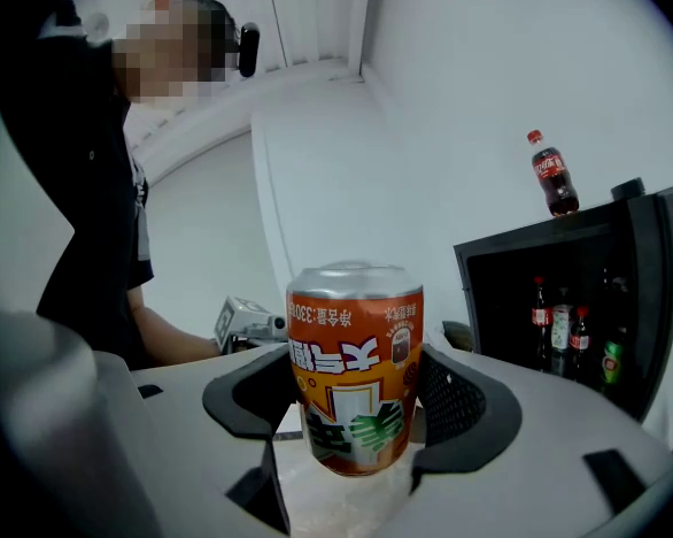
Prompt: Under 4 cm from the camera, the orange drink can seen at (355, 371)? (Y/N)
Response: N

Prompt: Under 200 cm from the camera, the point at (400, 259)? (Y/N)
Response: Y

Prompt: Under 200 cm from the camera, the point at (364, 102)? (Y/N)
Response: Y

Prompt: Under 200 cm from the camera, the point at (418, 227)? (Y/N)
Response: Y

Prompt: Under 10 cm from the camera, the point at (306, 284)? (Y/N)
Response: Y

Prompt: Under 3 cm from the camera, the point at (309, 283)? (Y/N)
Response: N

